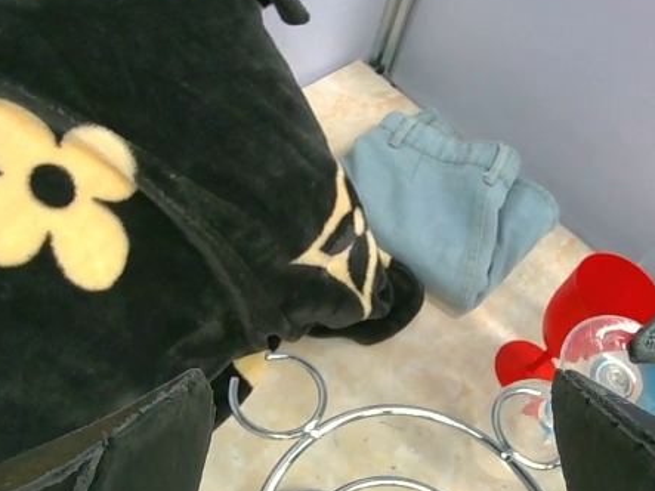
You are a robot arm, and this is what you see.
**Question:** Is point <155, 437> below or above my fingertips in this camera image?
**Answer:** Below

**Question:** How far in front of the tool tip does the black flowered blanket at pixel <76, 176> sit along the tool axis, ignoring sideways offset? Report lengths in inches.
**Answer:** Approximately 6.9 in

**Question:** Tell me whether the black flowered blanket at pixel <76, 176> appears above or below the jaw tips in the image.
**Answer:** Above

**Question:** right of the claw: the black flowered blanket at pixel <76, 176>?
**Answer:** No

